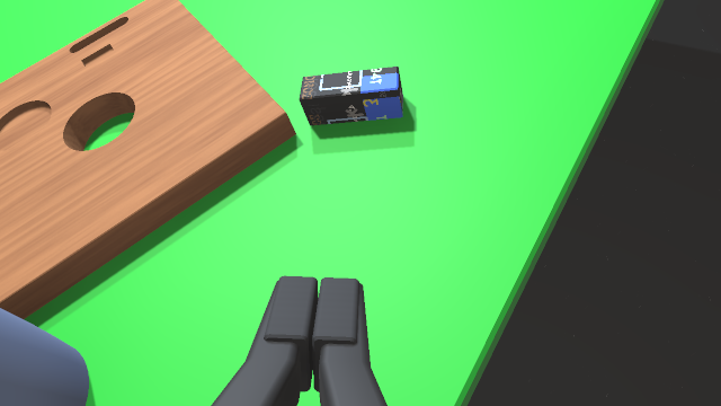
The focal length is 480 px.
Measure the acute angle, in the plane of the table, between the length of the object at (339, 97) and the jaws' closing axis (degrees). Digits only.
1

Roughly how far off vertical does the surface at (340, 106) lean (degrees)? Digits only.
0

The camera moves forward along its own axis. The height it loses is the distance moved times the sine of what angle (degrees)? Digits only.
56

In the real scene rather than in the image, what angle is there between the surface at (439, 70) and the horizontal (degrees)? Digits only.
0

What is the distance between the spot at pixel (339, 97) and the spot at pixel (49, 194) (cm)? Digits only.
17.1

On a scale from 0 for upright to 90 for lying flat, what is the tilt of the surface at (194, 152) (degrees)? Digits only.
90

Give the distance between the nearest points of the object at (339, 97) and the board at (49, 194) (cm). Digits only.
0.9

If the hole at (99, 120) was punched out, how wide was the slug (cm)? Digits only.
4.7

